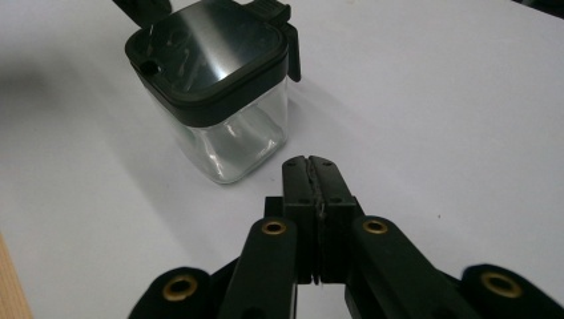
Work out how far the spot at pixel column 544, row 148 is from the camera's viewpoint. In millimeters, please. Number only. 220
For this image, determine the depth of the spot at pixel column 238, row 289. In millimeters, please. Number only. 52
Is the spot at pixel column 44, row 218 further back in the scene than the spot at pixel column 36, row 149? nope
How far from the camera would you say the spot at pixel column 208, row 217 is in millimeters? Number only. 195
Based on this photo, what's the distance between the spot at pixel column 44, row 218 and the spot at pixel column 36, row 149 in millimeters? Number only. 66
